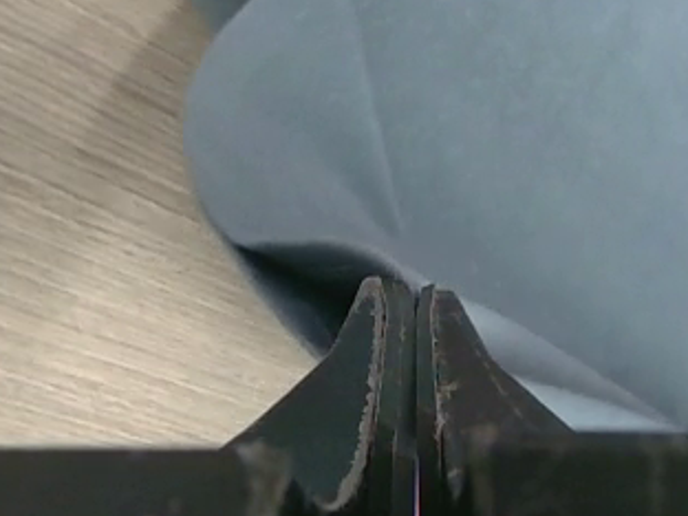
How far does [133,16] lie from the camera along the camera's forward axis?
30.0 cm

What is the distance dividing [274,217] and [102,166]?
62 mm

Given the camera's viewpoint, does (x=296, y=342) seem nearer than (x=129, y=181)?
No

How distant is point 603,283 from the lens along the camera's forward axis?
0.406m

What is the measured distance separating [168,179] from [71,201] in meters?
0.033

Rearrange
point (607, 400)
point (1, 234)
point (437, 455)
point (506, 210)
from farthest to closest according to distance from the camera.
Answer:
point (607, 400) > point (506, 210) > point (1, 234) > point (437, 455)

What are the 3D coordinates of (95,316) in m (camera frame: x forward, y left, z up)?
(0.310, 0.085, -0.020)

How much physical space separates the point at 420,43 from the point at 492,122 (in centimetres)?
4.9

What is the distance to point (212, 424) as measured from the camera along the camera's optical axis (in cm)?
33.4

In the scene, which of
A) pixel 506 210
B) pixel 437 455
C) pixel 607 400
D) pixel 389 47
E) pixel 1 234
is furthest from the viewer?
pixel 607 400

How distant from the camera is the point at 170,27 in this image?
30.6 cm

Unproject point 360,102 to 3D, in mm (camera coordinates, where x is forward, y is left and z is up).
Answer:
(334, -7, 60)

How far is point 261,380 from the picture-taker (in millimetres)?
341

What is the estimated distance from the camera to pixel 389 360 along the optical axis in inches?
4.19

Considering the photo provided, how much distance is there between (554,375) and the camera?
0.391 meters

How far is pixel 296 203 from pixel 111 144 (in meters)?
0.066

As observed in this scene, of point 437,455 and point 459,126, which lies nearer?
point 437,455

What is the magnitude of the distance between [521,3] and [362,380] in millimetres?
303

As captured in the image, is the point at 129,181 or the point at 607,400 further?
the point at 607,400

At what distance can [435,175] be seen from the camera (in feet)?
1.179

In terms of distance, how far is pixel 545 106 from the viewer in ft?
1.242

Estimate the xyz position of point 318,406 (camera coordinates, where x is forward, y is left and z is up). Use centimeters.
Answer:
(9.2, 0.2, -1.5)
